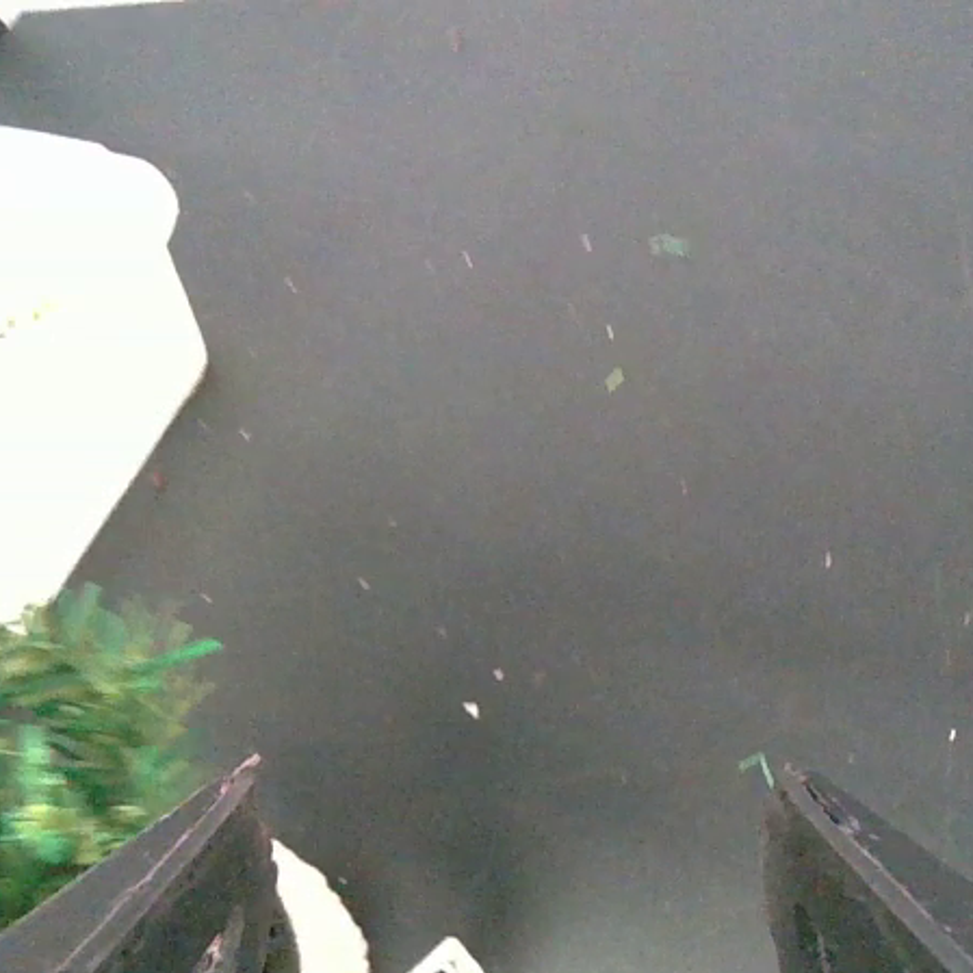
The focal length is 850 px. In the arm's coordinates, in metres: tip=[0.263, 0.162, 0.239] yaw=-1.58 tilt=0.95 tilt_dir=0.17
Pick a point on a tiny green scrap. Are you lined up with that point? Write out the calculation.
Tiny green scrap: pixel (662, 243)
Spot straight below the gripper: (671, 913)
Offset right in the picture ≈ 0.022 m
Offset up in the picture ≈ 0.303 m
Picture right, in the arm's axes = (cos(yaw), sin(yaw)) = (cos(-1.58), sin(-1.58)) = (-0.009, -1.000)
Picture up, in the arm's axes = (-sin(yaw), cos(yaw)) = (1.000, -0.009)
Move = offset right × picture right + offset up × picture up = 0.022 × (-0.009, -1.000) + 0.303 × (1.000, -0.009) = (0.303, -0.025) m
New position = tip + move = (0.263, 0.162) + (0.303, -0.025) = (0.566, 0.137) m
Distance to move = √(0.303² + (-0.025)²) = 0.304 m
Lined up (within 0.02 m)? 0.304 ≥ 0.02, so no
